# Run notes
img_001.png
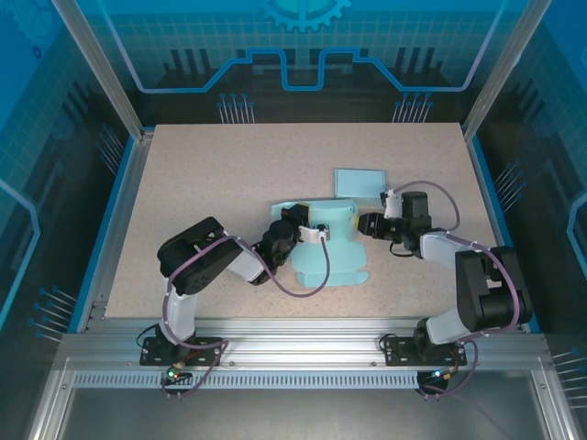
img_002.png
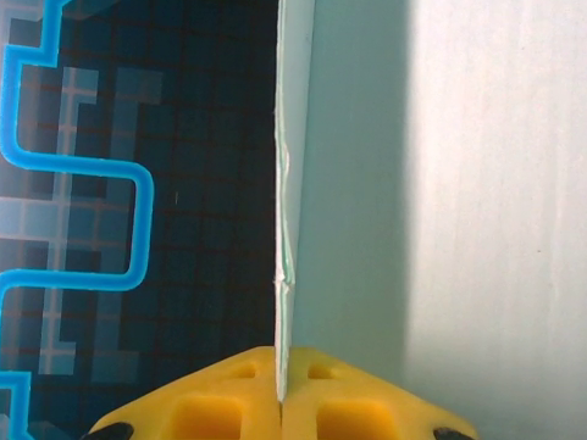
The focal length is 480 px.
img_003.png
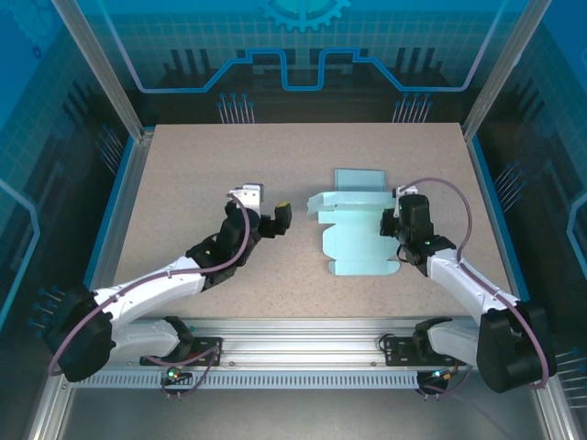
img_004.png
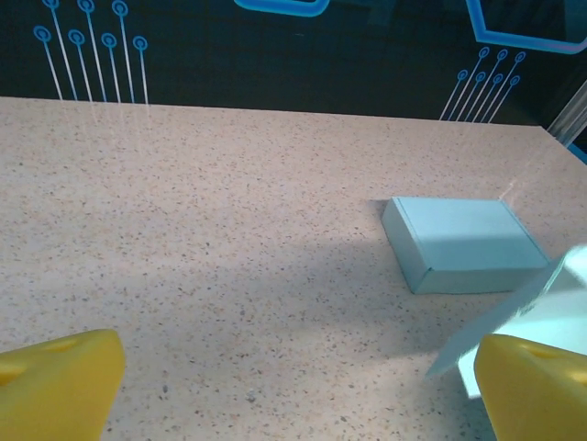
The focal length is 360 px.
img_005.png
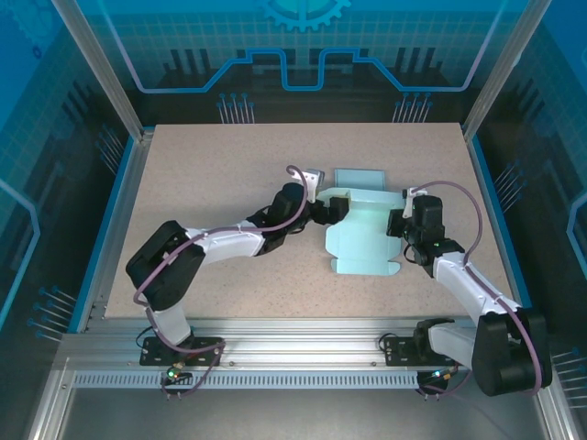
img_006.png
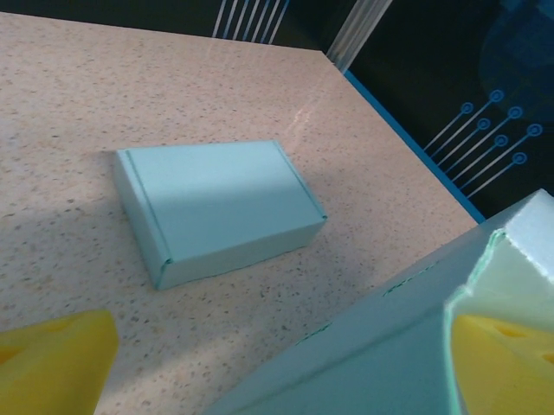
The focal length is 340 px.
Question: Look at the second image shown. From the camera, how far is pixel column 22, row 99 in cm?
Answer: 45.1

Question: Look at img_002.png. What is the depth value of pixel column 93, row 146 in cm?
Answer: 46.8

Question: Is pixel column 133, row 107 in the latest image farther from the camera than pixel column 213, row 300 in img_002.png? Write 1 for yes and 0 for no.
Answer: 0

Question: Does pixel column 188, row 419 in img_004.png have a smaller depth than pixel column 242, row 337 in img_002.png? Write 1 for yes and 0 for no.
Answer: 1

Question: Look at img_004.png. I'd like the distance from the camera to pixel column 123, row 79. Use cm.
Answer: 48.8

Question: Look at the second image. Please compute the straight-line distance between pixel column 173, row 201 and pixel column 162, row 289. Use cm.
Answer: 9.2

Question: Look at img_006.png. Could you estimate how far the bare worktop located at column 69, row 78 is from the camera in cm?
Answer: 33.1

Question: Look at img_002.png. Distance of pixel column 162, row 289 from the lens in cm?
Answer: 49.3

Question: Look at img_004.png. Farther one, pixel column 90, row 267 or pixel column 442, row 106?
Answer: pixel column 442, row 106

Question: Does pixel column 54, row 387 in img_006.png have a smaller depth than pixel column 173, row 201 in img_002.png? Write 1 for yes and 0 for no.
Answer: 1

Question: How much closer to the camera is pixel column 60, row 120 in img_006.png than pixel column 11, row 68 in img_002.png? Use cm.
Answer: 15.1

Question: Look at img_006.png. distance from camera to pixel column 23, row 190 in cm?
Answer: 24.4

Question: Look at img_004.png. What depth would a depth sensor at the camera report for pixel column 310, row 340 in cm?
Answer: 31.1

